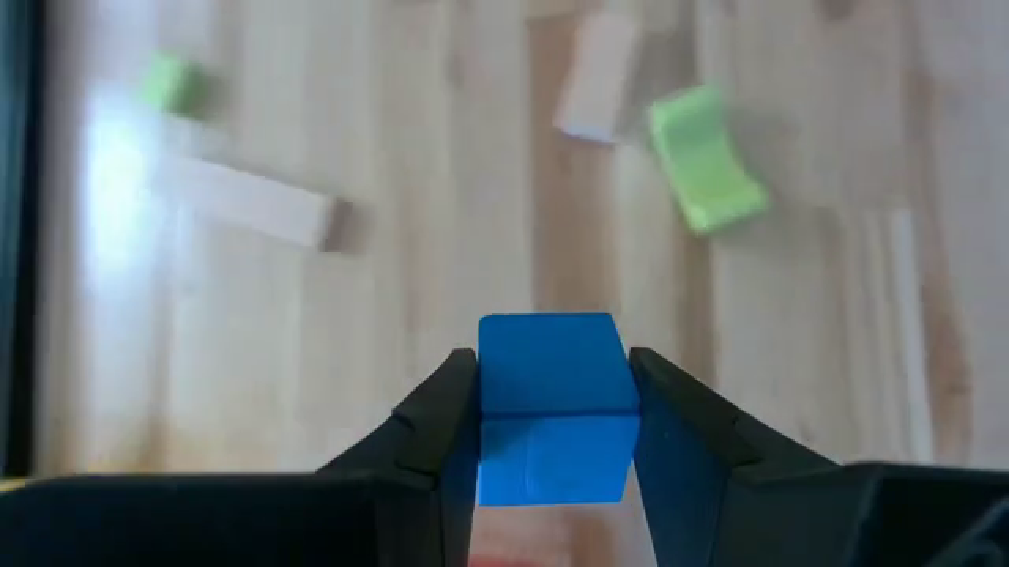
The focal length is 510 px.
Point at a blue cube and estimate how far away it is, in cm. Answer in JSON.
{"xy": [554, 407], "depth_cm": 9.0}
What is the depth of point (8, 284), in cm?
31.8
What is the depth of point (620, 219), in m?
0.262
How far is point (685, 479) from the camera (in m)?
0.075
